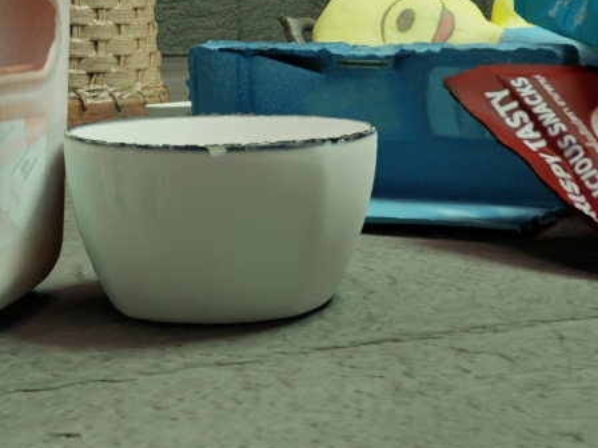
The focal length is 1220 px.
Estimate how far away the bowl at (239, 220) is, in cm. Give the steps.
Opposite edges: (66, 192), (372, 192)
Physical size ≈ 11.4 cm
Size in the image = 372 - 66 = 306 px
Distance = focal length × physical size / size in the image = 1220 × 11.4 / 306 = 45.5 cm
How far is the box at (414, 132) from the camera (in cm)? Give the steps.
Opposite edges: (188, 55), (578, 60)
Physical size ≈ 20.7 cm
Size in the image = √((578 - 188)² + (60 - 55)²) = 390 px
Distance = focal length × physical size / size in the image = 1220 × 20.7 / 390 = 64.8 cm
